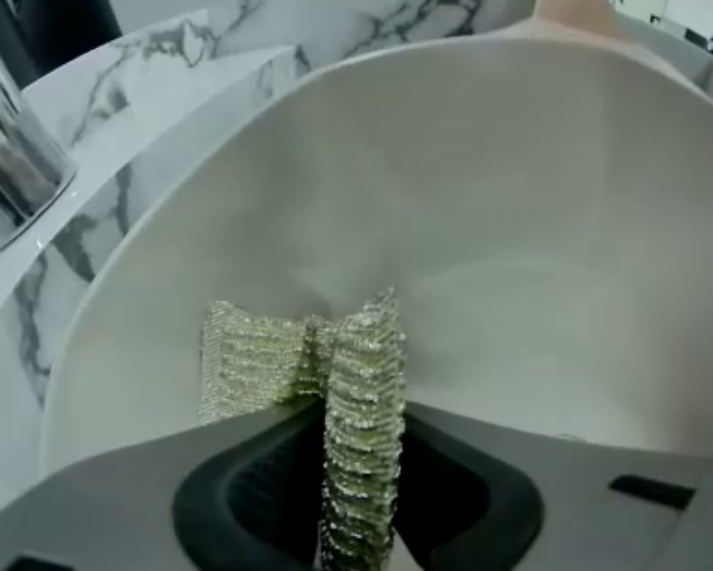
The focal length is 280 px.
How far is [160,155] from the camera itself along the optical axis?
85 mm

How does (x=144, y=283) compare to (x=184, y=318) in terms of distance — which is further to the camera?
(x=184, y=318)

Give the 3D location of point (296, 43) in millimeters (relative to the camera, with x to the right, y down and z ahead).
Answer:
(-45, -185, 165)

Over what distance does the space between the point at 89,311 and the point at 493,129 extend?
0.151 metres

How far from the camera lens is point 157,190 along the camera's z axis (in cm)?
8.7

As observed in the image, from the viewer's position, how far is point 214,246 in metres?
0.087

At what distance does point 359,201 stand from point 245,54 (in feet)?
0.530

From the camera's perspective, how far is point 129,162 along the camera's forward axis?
0.241 ft

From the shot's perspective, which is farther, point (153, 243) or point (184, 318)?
point (184, 318)

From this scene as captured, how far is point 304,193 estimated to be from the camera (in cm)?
10.6

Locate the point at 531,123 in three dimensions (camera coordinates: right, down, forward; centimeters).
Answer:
(7.1, -6.4, 9.1)

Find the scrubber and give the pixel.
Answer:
[261,360]

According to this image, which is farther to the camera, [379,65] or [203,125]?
[203,125]

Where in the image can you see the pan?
(555,243)

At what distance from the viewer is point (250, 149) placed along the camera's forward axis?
0.080 m

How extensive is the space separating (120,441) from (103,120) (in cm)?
16.6

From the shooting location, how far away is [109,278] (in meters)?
0.064

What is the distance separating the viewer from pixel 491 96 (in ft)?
0.283

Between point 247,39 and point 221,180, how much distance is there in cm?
18.8
